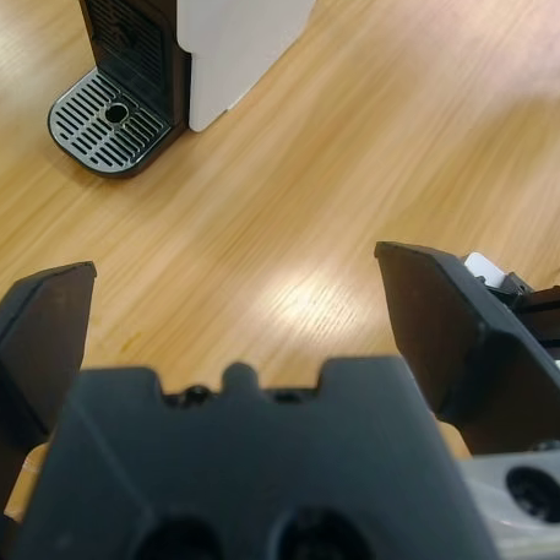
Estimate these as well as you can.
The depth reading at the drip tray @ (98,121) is 11.7in.
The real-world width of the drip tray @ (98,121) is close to 3.3in.
